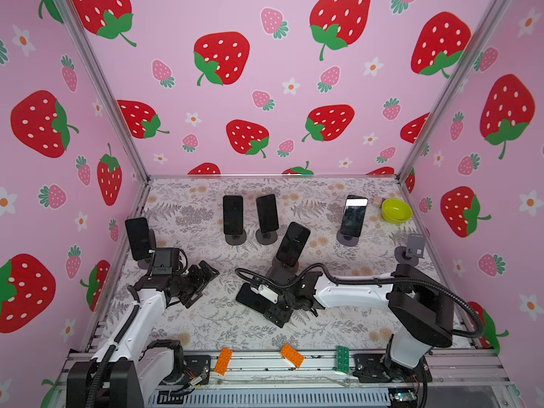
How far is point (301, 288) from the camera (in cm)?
64.3
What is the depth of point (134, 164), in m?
1.18
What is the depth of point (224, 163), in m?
1.23
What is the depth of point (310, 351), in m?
0.79
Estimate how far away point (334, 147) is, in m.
1.16
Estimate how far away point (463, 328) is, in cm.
84.1
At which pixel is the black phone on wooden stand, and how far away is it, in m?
(290, 248), 1.022 m
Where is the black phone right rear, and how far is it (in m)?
(355, 208), 0.958 m
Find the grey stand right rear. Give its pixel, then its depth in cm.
(348, 241), 102.2 cm
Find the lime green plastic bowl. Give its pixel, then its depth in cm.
(395, 211), 110.4 cm
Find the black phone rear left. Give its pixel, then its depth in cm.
(233, 208), 95.5 cm
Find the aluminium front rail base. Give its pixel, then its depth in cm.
(208, 377), 73.5 cm
